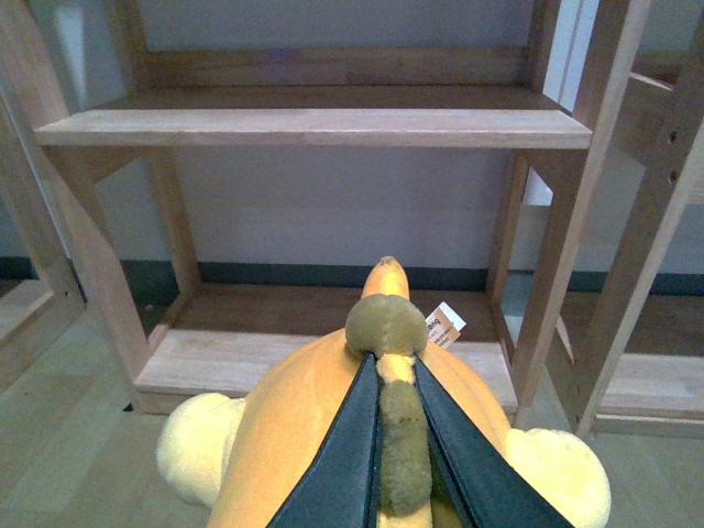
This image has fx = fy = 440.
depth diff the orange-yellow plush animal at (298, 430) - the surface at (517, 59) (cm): -62
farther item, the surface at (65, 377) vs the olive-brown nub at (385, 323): surface at (65, 377)
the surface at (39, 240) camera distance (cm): 92
